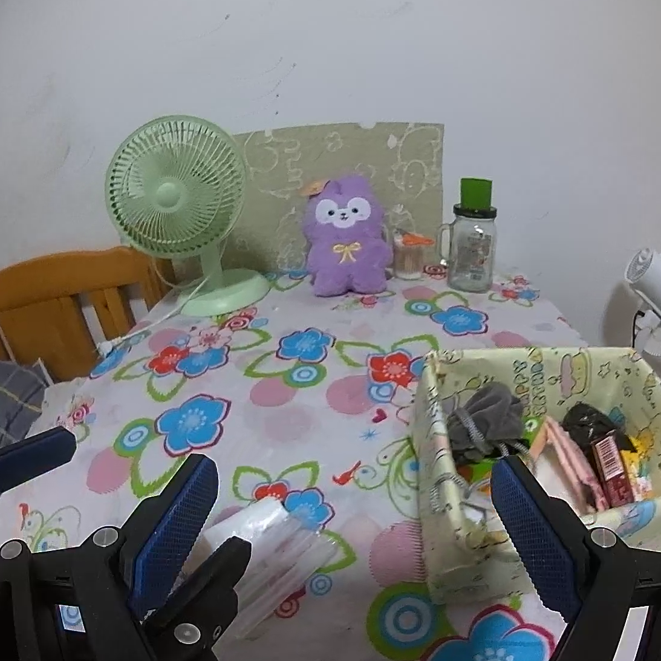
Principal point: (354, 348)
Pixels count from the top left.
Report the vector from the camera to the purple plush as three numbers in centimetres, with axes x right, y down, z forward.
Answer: [-0.4, -16.2, 57.7]
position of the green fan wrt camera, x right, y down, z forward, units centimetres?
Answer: [-23.8, -24.4, 41.8]
